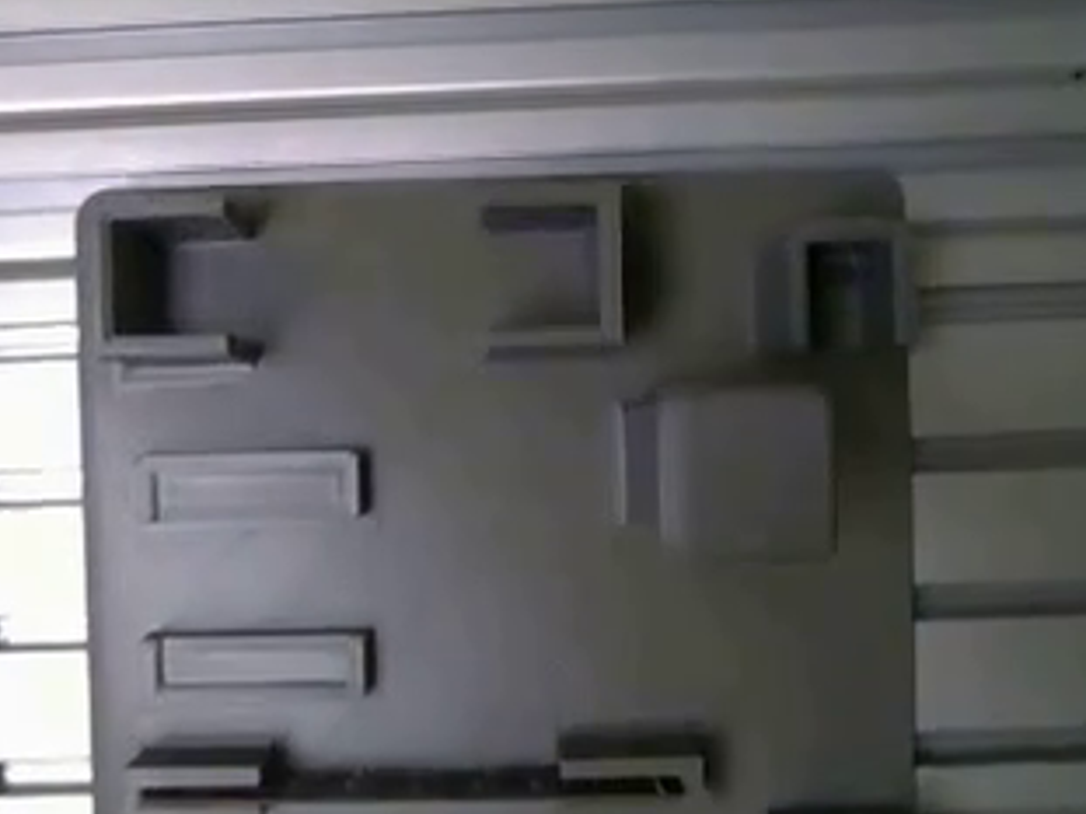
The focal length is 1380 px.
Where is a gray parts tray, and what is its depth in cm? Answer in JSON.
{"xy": [497, 490], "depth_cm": 36.1}
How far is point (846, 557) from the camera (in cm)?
36.1
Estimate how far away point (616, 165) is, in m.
0.365
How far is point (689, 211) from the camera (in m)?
0.358
